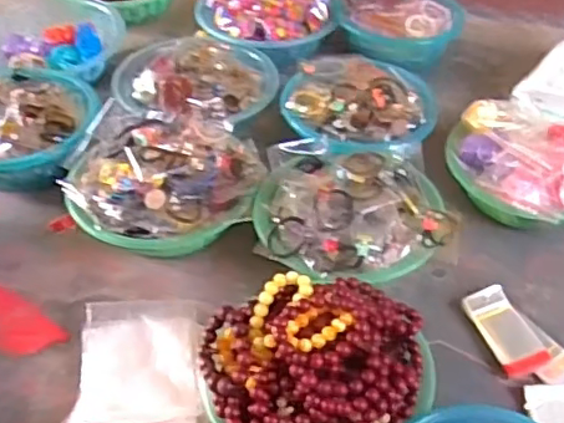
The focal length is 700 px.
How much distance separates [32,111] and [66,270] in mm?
236

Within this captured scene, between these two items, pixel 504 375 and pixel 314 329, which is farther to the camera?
pixel 504 375

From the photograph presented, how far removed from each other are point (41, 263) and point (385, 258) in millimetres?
460

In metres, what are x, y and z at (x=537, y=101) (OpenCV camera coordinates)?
(0.401, -0.171, 1.078)

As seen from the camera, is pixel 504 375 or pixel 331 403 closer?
pixel 331 403

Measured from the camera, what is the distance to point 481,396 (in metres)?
0.797

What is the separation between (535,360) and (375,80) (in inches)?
19.27

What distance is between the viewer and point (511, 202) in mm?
903

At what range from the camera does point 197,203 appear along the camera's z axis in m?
0.905

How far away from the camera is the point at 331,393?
0.649 metres

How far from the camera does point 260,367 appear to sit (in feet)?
2.257

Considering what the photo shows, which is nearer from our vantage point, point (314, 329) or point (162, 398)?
point (314, 329)

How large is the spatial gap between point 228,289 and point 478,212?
0.369 meters

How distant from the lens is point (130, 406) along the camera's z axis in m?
0.742

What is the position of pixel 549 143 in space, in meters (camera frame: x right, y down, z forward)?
(0.381, -0.096, 0.970)

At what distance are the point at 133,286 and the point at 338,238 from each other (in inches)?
10.40

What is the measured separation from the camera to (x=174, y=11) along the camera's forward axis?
1.366 metres

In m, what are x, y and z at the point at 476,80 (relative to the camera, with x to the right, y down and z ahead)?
(0.342, -0.228, 1.222)

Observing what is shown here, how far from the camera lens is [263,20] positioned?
1205 mm

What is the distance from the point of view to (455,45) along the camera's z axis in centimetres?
130.6

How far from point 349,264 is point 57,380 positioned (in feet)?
1.172
